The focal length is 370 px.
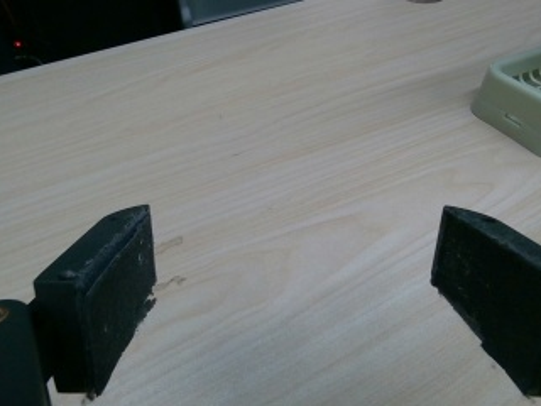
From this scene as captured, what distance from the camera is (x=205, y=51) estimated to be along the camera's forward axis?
1.252ft

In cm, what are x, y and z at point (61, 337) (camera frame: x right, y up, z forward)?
(-3.8, -2.4, 6.5)

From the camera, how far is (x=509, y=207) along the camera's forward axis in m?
0.215

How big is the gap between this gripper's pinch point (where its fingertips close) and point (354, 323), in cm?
8.2

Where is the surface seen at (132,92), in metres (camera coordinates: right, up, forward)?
(-0.127, 0.102, 0.331)

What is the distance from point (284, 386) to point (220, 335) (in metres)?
0.037

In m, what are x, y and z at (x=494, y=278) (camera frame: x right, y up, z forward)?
(0.048, -0.016, 0.080)

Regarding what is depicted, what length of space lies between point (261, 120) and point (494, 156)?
0.165 metres

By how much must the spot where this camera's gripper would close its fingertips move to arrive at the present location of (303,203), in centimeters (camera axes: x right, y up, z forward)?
(1.2, 0.6, 11.2)

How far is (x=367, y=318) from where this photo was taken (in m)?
0.172

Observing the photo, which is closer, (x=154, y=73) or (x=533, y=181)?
(x=533, y=181)

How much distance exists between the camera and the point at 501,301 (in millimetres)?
78

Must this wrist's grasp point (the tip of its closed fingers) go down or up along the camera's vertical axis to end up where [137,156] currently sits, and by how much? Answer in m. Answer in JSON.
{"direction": "up", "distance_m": 0.041}

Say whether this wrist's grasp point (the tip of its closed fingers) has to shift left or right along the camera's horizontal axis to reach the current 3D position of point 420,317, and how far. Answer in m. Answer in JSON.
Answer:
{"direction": "right", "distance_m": 0.062}

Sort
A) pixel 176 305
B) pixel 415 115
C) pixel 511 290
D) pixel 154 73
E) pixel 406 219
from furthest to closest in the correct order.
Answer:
1. pixel 154 73
2. pixel 415 115
3. pixel 406 219
4. pixel 176 305
5. pixel 511 290

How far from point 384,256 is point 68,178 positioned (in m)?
0.215

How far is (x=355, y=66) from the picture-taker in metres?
0.343

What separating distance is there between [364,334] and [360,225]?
0.064m

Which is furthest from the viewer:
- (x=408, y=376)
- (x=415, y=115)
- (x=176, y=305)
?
(x=415, y=115)

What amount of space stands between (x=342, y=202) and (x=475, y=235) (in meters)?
0.141

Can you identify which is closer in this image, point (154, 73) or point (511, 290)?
point (511, 290)

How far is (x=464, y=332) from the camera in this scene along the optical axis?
0.543 feet

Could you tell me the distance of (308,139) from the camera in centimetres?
26.9

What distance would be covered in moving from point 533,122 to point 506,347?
21.9 centimetres

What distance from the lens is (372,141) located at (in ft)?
0.866

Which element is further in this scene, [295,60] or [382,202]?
[295,60]

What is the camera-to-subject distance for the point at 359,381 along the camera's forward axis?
0.153 meters
